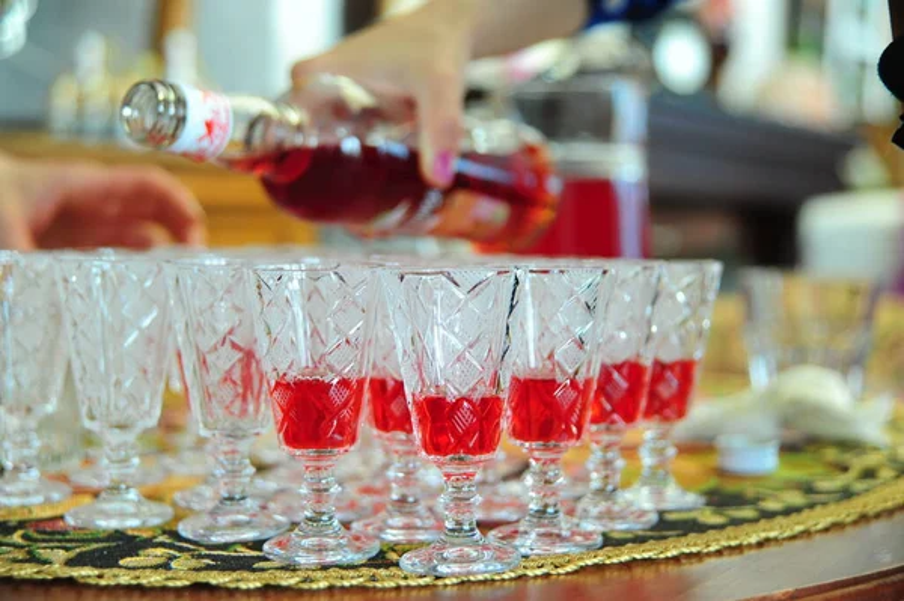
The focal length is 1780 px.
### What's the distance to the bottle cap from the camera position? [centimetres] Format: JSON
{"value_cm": 87}

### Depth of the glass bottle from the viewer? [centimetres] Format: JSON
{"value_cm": 90}

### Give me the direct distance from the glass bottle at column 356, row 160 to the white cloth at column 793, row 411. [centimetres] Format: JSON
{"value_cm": 28}

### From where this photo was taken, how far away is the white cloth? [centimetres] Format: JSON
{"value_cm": 97}

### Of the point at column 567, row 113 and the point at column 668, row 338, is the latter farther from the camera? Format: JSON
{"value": false}

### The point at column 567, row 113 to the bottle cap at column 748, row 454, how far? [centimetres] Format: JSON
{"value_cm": 47}

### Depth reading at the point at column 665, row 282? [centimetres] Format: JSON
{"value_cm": 80}

